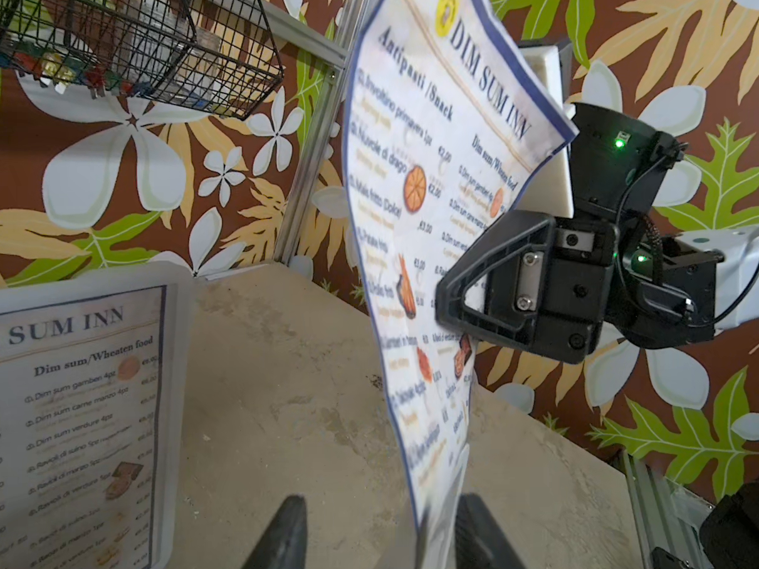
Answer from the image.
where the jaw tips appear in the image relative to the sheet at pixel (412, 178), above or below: below
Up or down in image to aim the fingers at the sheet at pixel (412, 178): up
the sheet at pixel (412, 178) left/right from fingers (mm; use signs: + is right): 8
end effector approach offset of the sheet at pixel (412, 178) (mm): 74
